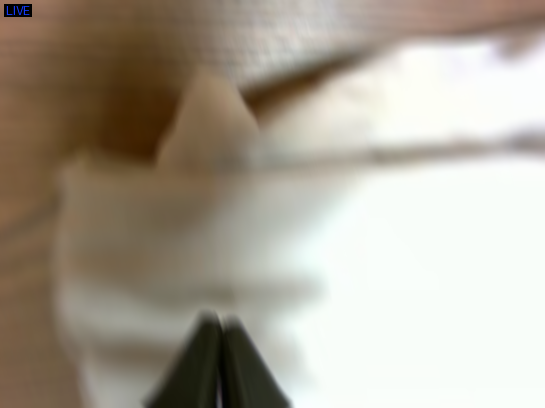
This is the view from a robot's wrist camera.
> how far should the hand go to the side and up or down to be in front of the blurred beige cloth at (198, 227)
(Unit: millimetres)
8 mm left; 8 mm up.
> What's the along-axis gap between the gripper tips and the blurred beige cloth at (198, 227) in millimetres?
Around 43 mm.
